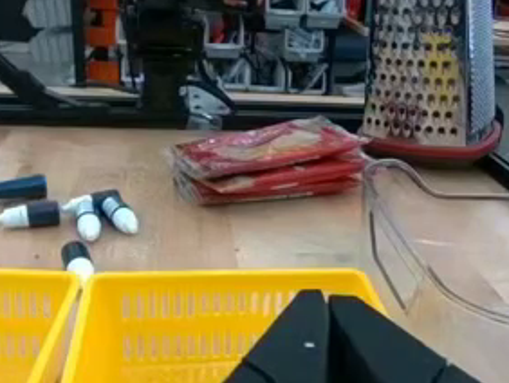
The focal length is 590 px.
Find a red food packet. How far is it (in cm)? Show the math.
Location: (302, 140)
Opposite edges: (178, 165), (348, 131)
Size in pixels = √((348 − 178)² + (165 − 131)²) = 173 px
Physical size ≈ 16.8 cm
Depth = focal length × physical size ÷ size in pixels = 590 × 16.8 ÷ 173 = 57.3 cm
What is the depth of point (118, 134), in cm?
68.9
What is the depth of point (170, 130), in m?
0.716
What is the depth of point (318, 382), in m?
0.070
